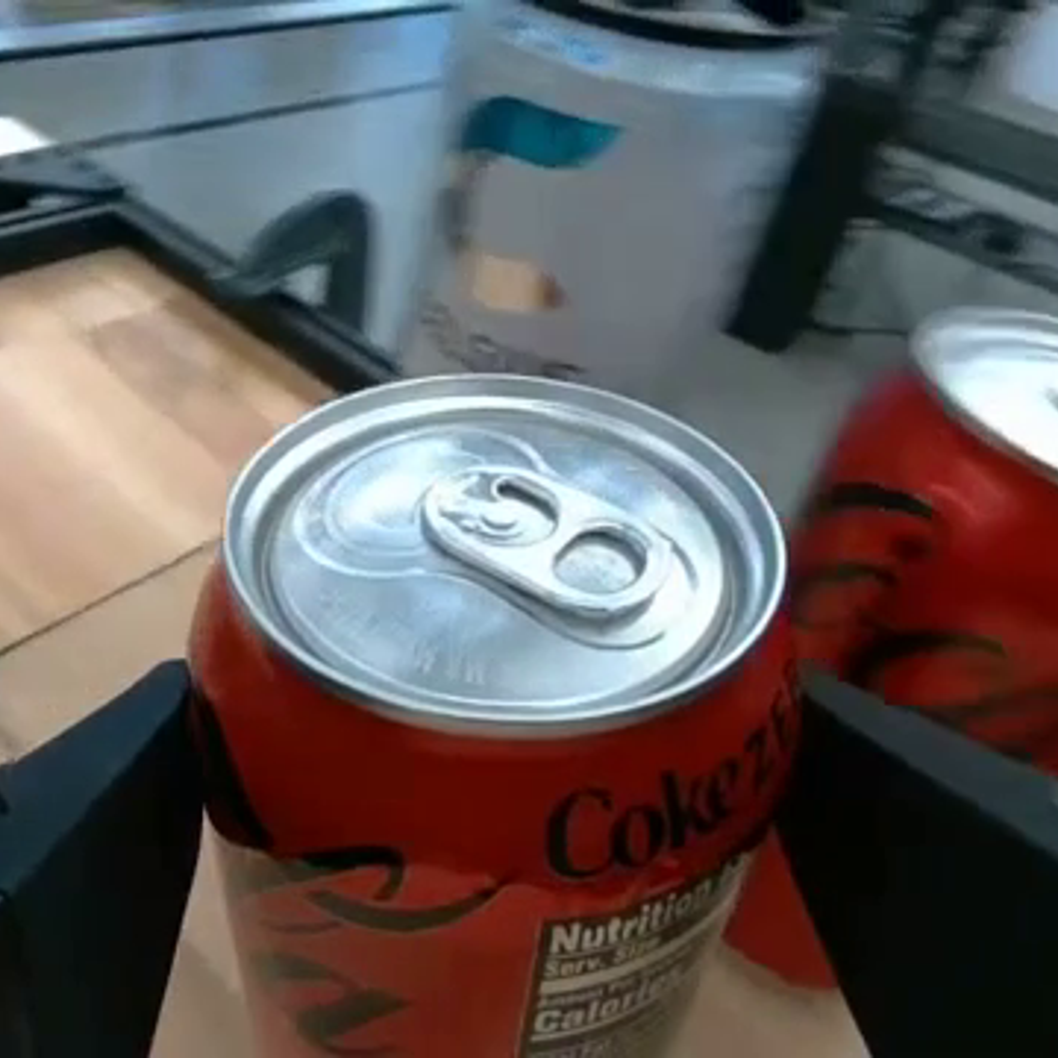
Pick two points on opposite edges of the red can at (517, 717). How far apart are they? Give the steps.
Actual size: about 5.9 cm
Opposite edges: (198, 717), (797, 717)
Apparent size = 797 - 198 = 599 px
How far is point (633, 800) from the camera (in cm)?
8.4
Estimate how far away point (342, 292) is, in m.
0.47
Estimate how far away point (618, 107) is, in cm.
13.8
